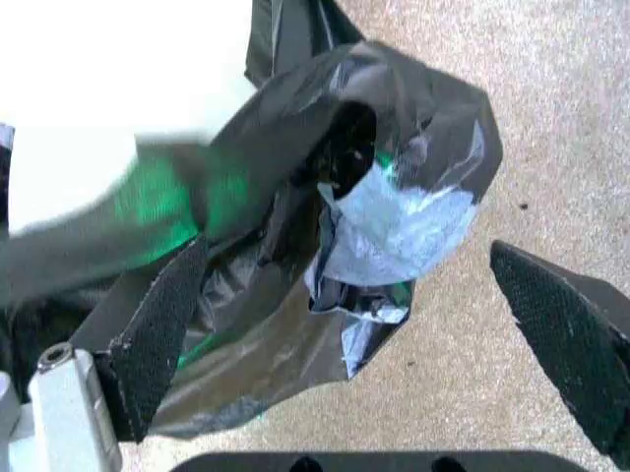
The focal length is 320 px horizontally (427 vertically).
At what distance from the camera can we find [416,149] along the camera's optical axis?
0.11 meters

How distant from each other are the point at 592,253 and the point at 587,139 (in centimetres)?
9.3

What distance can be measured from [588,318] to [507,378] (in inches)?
11.93

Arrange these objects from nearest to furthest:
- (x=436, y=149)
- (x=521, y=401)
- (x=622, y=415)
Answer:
(x=622, y=415) → (x=436, y=149) → (x=521, y=401)

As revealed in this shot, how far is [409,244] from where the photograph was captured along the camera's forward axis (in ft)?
0.41

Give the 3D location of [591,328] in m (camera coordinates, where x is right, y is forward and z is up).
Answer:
(0.067, 0.075, -0.016)

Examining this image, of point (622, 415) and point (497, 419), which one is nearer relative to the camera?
point (622, 415)

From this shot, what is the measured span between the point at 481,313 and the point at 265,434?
28.9 cm

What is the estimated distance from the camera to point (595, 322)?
0.07 m

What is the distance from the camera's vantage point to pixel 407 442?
354 millimetres

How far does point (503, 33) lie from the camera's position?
0.38 metres

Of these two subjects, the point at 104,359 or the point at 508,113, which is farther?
the point at 508,113

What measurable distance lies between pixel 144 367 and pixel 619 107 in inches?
18.08

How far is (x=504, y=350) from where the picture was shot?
33.4cm

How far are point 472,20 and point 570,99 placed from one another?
0.13 meters

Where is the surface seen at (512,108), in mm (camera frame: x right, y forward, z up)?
(235, 369, 114)

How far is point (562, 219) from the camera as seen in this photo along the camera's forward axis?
1.097ft

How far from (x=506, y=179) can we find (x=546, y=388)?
0.17 meters

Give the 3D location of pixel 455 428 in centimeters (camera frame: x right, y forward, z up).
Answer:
(15.4, 33.9, -15.3)

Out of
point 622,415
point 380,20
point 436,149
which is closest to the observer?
point 622,415

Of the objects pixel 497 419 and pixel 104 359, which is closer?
pixel 104 359

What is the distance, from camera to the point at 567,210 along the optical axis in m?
0.33

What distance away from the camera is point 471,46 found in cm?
39.6
